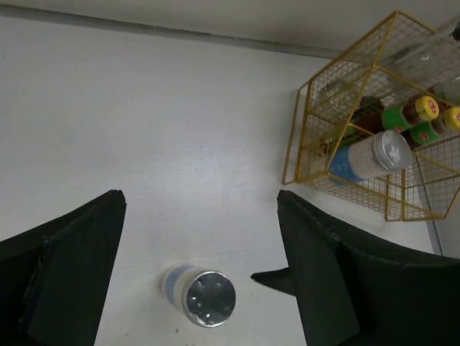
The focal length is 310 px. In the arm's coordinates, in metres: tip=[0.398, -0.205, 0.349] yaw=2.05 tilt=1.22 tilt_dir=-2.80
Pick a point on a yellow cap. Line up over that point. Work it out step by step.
Yellow cap: pixel (426, 105)
Spot straight below the gripper: (132, 239)
Error right in the picture ≈ 0.350 m
Error up in the picture ≈ 0.165 m
Picture right, in the arm's axes = (cos(yaw), sin(yaw)) = (cos(2.05), sin(2.05)) = (-0.461, 0.887)
Picture up, in the arm's axes = (-sin(yaw), cos(yaw)) = (-0.887, -0.461)
Move = error right × picture right + error up × picture up = 0.350 × (-0.461, 0.887) + 0.165 × (-0.887, -0.461) = (-0.308, 0.234) m
Goal = tip + move = (0.398, -0.205) + (-0.308, 0.234) = (0.090, 0.029) m
Length of the move = √((-0.308)² + 0.234²) = 0.387 m
Already lined up (within 0.02 m)? 0.387 ≥ 0.02, so no
